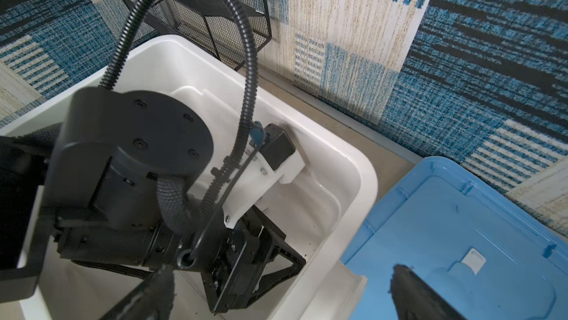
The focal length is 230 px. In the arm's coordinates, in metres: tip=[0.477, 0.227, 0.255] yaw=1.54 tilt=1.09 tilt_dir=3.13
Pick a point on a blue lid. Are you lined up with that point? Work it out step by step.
Blue lid: at (529, 290)
Going straight down, the gripper lands at: (290, 313)
Gap right in the image ≈ 0.286 m
Gap up in the image ≈ 0.016 m
Image right, in the arm's axes = (cos(yaw), sin(yaw)) = (cos(1.54), sin(1.54)) = (0.031, 1.000)
Image up, in the arm's axes = (-sin(yaw), cos(yaw)) = (-1.000, 0.031)
Move = gap right × image right + gap up × image up = 0.286 × (0.031, 1.000) + 0.016 × (-1.000, 0.031) = (-0.007, 0.286) m
New position = tip + move = (0.477, 0.227) + (-0.007, 0.286) = (0.470, 0.513) m
Length of the move = √((-0.007)² + 0.286²) = 0.286 m
Lined up (within 0.02 m)? 0.286 ≥ 0.02, so no
